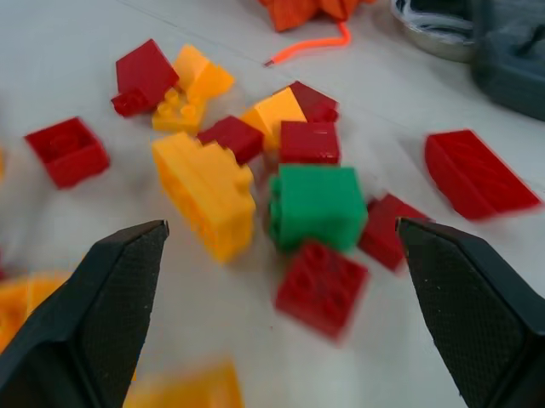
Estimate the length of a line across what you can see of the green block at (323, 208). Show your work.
Physical size ~ 4.7 cm
Opposite edges: (268, 208), (366, 208)
Size in pixels = 366 - 268 = 98 px
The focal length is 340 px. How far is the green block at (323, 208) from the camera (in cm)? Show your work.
Depth = focal length * physical size / size in pixels = 340 * 4.7 / 98 = 16.3 cm
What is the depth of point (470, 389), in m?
0.069
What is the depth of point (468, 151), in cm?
20.4
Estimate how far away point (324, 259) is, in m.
0.151
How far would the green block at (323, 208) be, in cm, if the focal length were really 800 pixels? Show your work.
Depth = focal length * physical size / size in pixels = 800 * 4.7 / 98 = 38.4 cm
